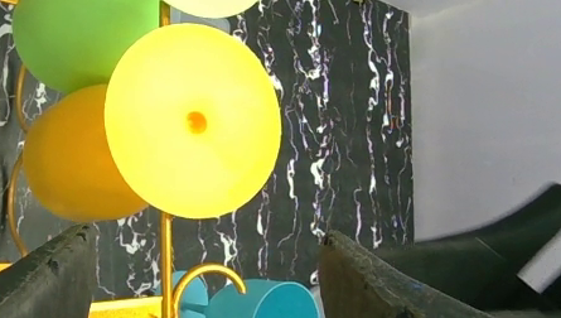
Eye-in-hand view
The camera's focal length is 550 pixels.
Report the depth value at the spot at (412, 261). Use centimeters. Round it. Digits only. -> 28
Quick one: depth of the spot at (143, 244)? Use centimeters. Round it. Digits only. -> 57
State how much farther from the camera the spot at (115, 256) is than the spot at (232, 54). Use centimeters. Round it. Digits only. -> 33
Camera-to-spot at (474, 81) range? Use centimeters. Round it. Digits only. -> 91
How long would a straight line from the spot at (474, 81) to the spot at (232, 54) be? Use centimeters. Round it. Digits only. -> 77
